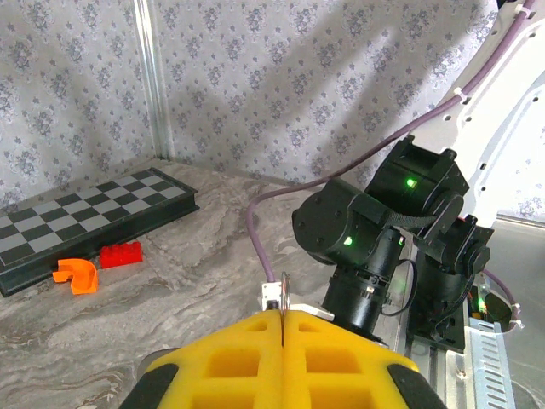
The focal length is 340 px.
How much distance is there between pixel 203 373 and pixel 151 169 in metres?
0.791

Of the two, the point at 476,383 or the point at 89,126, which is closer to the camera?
the point at 476,383

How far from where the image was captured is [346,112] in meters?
0.761

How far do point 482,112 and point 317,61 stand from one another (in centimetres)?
48.8

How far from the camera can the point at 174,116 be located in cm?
96.2

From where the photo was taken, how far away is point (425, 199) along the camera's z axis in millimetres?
303

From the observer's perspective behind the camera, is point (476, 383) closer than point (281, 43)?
Yes

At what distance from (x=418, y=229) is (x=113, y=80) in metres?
0.811

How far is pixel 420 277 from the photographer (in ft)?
1.587

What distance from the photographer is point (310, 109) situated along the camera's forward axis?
0.793 m

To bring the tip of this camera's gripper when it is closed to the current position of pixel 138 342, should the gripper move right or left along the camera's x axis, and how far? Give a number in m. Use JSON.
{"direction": "left", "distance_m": 0.178}

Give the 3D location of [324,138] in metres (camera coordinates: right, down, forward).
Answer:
(0.117, -0.161, 0.809)

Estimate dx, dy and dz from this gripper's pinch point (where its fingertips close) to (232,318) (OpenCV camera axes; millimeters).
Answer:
(-63, 121, 369)

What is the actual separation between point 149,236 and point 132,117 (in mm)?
431

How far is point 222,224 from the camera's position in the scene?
664mm

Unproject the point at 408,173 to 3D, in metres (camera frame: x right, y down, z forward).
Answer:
(0.127, -0.031, 0.322)

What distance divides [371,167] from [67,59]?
71.3 centimetres

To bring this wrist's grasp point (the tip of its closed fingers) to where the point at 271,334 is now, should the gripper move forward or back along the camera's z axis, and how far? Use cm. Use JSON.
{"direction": "back", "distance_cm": 1.7}

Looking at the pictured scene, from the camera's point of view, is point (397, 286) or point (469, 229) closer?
point (469, 229)

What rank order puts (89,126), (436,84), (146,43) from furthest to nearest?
1. (146,43)
2. (89,126)
3. (436,84)

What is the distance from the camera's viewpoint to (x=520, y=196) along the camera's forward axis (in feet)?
2.240

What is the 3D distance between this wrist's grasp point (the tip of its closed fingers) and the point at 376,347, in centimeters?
3.1

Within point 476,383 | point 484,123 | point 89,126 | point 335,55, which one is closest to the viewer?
point 484,123

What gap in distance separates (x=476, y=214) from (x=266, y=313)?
41.1 cm

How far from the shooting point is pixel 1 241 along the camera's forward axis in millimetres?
535

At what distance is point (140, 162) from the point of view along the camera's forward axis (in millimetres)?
956

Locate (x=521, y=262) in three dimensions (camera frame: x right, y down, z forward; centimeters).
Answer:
(42.9, 10.0, 57.9)
